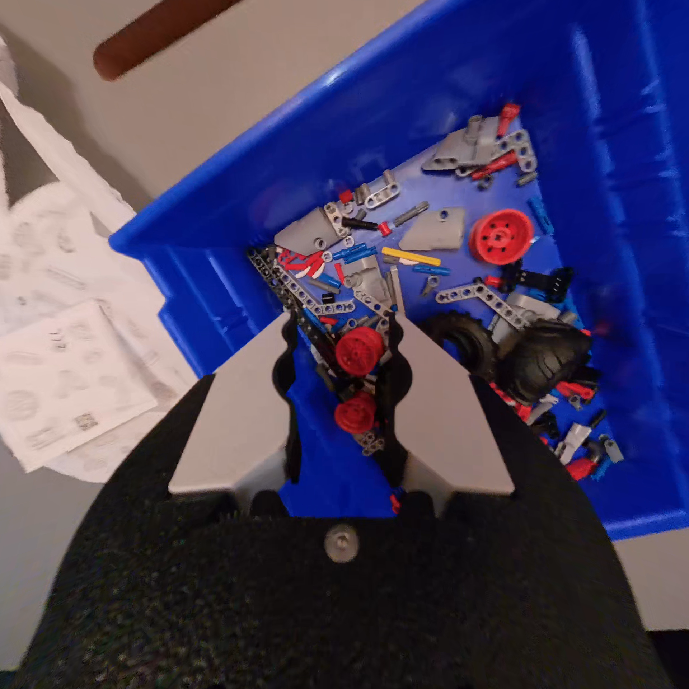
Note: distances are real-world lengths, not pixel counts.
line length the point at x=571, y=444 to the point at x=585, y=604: 22.1 cm
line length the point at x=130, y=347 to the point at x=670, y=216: 30.4 cm
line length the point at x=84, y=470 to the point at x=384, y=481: 24.4 cm
